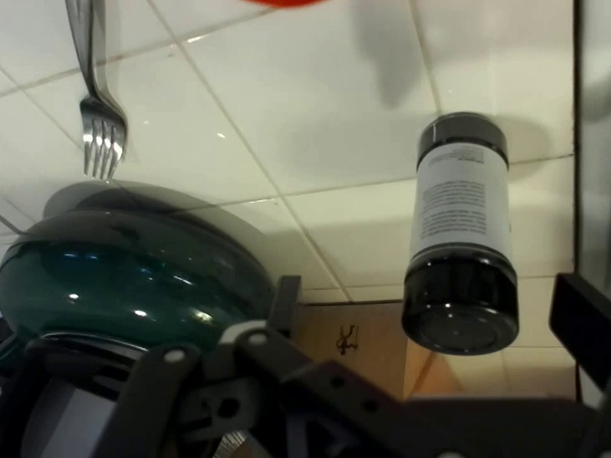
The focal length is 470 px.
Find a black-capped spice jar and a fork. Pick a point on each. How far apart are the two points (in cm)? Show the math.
Black-capped spice jar: at (459, 317), depth ≈ 17.1 cm
Fork: at (102, 116), depth ≈ 26.6 cm
Difference across the image ≈ 20.4 cm
Depth difference = 26.6 - 17.1 = 9.5 cm
Straight-line distance = sqrt(difference across the image^2 + depth difference^2) = sqrt(20.4^2 + 9.5^2) = 22.5 cm
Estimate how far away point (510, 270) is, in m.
0.181
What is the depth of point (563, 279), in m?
0.151
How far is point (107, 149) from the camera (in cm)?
28.0
